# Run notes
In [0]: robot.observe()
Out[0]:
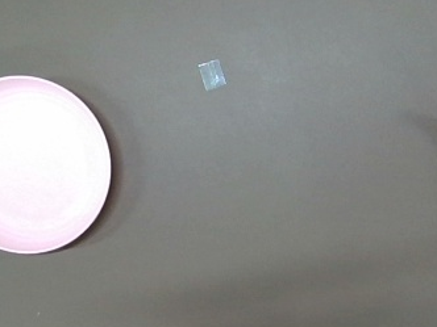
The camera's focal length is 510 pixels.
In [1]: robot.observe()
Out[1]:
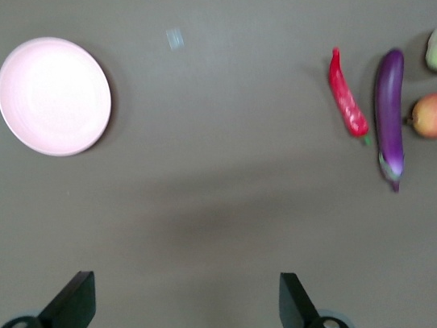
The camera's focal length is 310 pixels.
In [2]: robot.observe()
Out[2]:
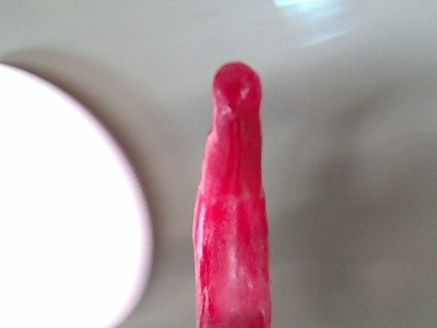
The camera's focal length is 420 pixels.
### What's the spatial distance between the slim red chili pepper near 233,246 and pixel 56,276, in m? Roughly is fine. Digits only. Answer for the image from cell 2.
0.23

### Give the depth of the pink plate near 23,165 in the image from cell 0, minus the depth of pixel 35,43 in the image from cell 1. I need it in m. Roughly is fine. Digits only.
0.09

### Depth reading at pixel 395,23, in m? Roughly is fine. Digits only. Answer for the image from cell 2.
0.21

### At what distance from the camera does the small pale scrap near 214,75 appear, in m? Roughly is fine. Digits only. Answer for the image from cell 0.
0.58

